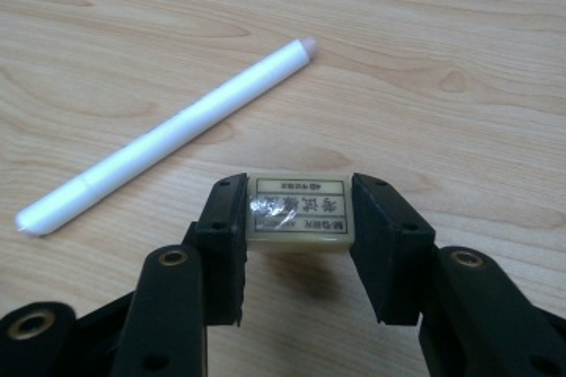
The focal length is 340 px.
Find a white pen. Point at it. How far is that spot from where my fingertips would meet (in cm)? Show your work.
Where the fingertips would meet: at (292, 208), depth ~ 11.2 cm
White pen: at (74, 197), depth ~ 12.9 cm
Forward = object depth - fingertip depth = 12.9 - 11.2 = 1.7 cm
Right of the fingertips ~ -8.1 cm
Down from the fingertips ~ -0.3 cm
Straight-line distance = sqrt(forward**2 + right**2 + down**2) = sqrt(1.7**2 + (-8.1)**2 + (-0.3)**2) = 8.3 cm
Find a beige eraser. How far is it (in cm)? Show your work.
Pixel: (299, 206)
Edges: (300, 175), (300, 252)
Span in the image = 252 - 175 = 77 px
Real span ~ 2.1 cm
Distance from the camera = focal length * real span / span in the image = 340 * 2.1 / 77 = 9.3 cm
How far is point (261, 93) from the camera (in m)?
0.16
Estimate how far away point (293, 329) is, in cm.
11.3
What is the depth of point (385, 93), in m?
0.16
